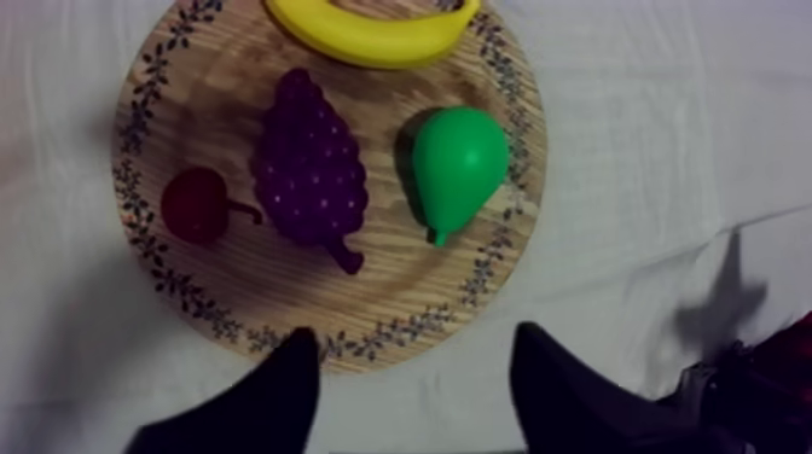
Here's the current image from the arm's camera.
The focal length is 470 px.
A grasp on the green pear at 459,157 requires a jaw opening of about 0.06 m.
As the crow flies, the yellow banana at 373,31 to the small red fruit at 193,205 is 0.16 m.
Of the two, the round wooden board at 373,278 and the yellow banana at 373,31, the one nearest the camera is the yellow banana.
